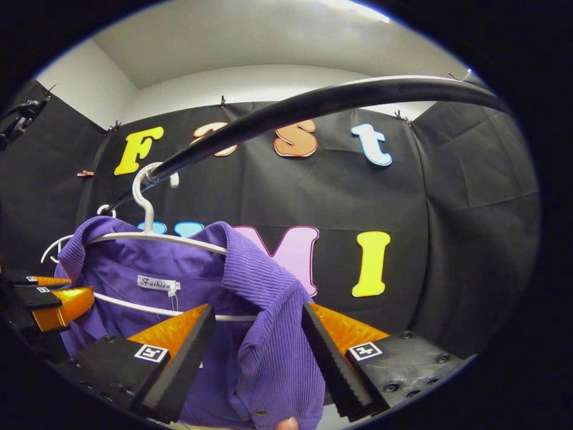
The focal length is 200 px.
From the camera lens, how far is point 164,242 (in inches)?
8.17

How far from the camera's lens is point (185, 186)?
714 mm

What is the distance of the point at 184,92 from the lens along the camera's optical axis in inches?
38.46

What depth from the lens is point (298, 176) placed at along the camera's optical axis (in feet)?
2.501

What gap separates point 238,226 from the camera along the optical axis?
2.293 ft

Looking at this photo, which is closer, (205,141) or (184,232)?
(205,141)

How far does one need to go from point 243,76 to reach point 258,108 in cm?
67.4

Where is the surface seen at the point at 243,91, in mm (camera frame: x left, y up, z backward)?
(257, 984, -1048)

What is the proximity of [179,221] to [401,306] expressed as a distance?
3.493ft

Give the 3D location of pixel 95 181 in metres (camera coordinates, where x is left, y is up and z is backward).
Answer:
(1.014, 0.226, -0.629)

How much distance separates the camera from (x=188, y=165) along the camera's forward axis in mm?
148

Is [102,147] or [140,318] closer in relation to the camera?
[140,318]

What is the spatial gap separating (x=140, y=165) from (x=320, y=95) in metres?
0.982

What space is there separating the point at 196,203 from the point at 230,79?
1.189 m

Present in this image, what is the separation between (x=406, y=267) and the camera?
71.2 centimetres

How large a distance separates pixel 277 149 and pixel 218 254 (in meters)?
0.688

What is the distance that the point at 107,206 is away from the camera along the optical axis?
1.138ft

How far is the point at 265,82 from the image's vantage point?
1.109 meters

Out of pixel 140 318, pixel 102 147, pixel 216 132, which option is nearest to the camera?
pixel 216 132

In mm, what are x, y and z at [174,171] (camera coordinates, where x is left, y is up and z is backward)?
(105, 49, -156)

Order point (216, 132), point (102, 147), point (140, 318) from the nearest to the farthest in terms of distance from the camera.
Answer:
point (216, 132) → point (140, 318) → point (102, 147)

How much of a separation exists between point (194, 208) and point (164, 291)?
0.586m

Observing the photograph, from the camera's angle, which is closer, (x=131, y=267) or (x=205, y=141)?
(x=205, y=141)
